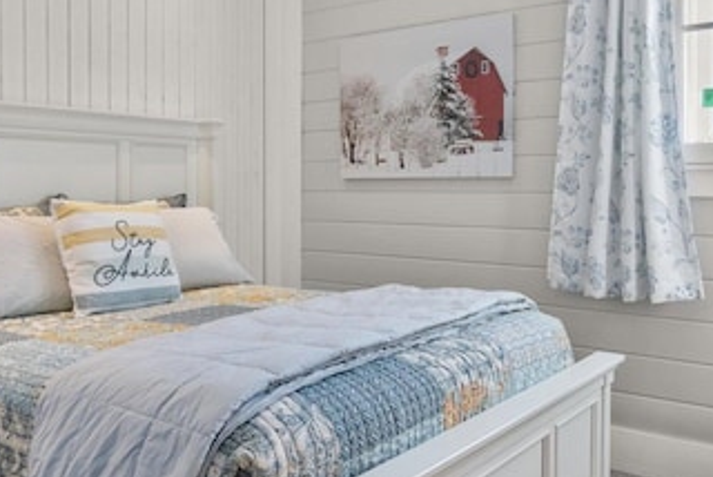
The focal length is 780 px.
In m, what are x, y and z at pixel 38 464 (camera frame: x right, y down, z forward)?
(-0.63, 0.45, 1.60)

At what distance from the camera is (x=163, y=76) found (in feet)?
11.7

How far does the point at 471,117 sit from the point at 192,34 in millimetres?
1381

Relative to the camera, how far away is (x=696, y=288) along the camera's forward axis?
2823 millimetres

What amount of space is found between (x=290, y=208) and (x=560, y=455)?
2274 millimetres

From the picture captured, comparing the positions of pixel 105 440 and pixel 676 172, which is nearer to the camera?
pixel 105 440

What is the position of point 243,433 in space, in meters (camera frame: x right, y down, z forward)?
(-0.19, 0.33, 1.37)

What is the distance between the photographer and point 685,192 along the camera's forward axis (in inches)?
111

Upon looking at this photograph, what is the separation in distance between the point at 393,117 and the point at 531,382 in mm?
1823

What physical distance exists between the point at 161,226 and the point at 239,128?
1.20 metres

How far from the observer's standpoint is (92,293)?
253 cm

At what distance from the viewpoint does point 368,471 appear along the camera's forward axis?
60.6 inches

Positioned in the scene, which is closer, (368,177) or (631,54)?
(631,54)

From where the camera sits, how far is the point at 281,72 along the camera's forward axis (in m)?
4.08

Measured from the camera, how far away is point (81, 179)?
3.21 metres

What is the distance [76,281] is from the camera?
8.34ft

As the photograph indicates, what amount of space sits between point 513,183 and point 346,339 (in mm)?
1774

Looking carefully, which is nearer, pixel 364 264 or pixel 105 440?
pixel 105 440

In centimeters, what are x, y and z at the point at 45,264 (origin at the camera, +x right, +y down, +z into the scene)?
(-103, 8, 261)

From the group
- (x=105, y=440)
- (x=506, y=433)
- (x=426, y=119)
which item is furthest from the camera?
(x=426, y=119)

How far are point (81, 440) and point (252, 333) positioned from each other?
1.59ft

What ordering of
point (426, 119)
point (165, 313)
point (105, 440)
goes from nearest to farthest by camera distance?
point (105, 440) < point (165, 313) < point (426, 119)

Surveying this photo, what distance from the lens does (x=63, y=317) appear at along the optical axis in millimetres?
2488
